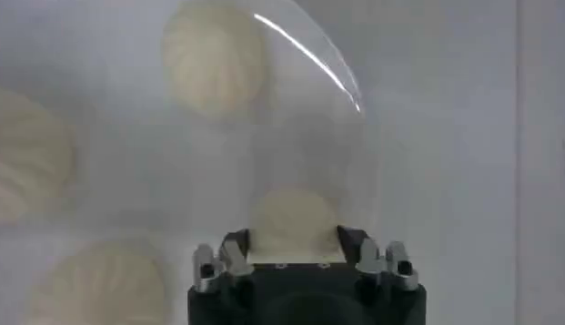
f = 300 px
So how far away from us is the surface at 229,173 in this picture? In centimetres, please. Approximately 22.7 centimetres
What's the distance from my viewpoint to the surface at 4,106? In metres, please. Approximately 0.182 metres
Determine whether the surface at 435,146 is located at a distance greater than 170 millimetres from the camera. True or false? True
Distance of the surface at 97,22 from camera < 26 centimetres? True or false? True
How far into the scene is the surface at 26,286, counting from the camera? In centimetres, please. Approximately 18.4 centimetres
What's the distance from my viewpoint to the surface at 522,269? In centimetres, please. Approximately 32.1 centimetres
